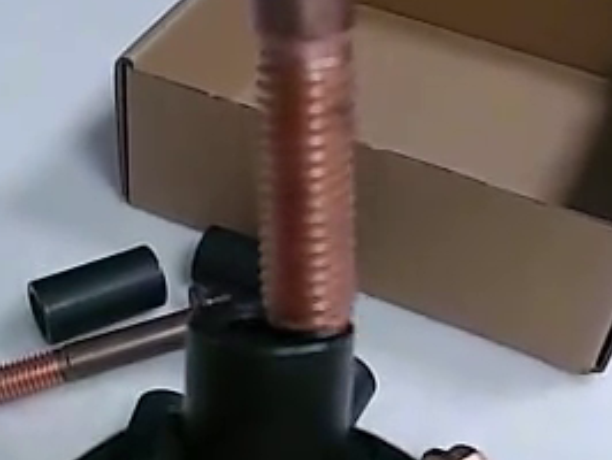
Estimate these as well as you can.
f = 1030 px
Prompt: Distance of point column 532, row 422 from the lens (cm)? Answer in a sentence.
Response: The camera is separated from point column 532, row 422 by 27.3 centimeters.

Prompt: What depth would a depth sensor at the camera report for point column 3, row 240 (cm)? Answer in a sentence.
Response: The camera is separated from point column 3, row 240 by 30.6 centimeters.

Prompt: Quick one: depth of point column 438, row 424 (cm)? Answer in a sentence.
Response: The photo places point column 438, row 424 at a depth of 26.9 centimeters.

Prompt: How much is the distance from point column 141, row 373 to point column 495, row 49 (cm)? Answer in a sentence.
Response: distance from point column 141, row 373 to point column 495, row 49 is roughly 21.6 centimeters

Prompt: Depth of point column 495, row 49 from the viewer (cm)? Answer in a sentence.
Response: From the viewpoint of this photo, point column 495, row 49 is 41.7 centimeters away.

